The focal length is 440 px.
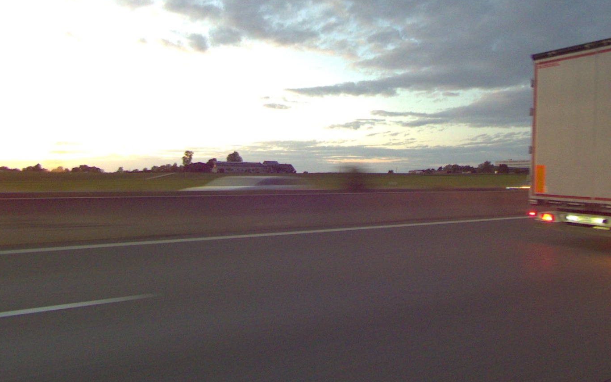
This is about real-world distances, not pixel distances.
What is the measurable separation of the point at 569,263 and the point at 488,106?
3075mm

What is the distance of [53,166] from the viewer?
26516mm

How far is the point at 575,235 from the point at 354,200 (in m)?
5.33

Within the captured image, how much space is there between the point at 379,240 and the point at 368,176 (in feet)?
17.4

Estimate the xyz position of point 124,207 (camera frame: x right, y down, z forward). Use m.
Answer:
(-3.77, 0.33, 9.00)

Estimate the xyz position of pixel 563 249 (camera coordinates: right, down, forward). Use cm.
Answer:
(497, 107, 877)

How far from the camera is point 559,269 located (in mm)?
7103

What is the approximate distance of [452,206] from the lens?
14.6 m

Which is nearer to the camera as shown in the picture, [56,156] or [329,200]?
[329,200]

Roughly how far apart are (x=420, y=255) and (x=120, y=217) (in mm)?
5980

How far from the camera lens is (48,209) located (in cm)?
825

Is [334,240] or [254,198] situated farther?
[254,198]

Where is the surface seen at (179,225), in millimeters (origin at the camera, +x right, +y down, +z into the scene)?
(-2759, 722, 9532)

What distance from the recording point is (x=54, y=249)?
24.8 ft

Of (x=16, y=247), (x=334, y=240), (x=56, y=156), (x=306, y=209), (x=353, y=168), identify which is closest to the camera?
(x=16, y=247)

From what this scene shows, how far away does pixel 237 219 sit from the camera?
409 inches

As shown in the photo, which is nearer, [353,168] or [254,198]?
[254,198]

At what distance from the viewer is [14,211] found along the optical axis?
7952 mm

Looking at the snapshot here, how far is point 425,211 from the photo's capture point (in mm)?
13840

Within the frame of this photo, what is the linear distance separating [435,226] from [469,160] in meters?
3.16

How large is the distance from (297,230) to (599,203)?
6.03 meters

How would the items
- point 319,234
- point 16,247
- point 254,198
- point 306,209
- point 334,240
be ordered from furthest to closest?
point 306,209 → point 254,198 → point 319,234 → point 334,240 → point 16,247

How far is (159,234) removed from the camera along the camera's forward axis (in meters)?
9.24
